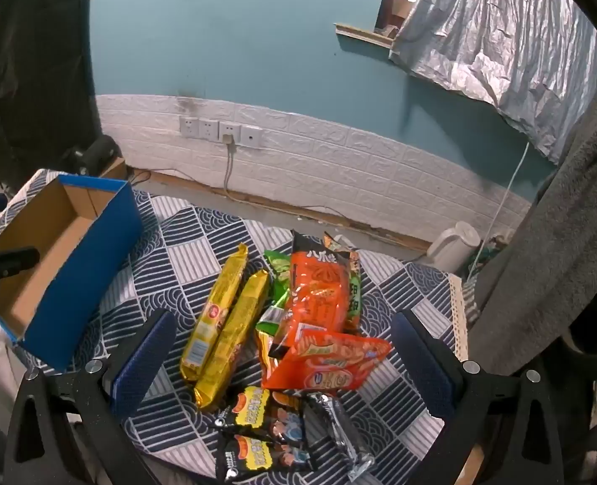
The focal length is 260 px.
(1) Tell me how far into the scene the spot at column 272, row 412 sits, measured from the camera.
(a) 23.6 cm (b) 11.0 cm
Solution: (a)
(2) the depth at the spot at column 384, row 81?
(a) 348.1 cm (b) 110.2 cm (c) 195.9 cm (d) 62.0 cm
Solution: (d)
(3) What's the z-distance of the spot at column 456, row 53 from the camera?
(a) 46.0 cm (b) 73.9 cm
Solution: (a)
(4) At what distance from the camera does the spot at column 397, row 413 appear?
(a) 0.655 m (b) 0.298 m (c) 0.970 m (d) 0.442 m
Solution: (b)
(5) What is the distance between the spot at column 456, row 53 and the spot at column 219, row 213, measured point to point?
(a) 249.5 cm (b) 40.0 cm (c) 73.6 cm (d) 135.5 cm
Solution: (c)
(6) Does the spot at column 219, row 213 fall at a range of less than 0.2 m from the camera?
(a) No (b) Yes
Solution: (a)
